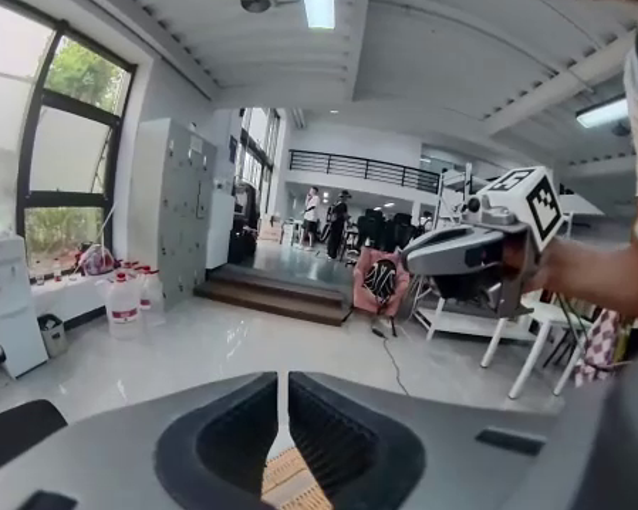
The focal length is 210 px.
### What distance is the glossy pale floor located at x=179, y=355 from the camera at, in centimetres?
128.1

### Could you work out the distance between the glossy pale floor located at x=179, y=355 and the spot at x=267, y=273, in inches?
72.9

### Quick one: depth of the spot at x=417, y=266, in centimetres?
22.5

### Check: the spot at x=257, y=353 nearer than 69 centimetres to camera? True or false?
False.

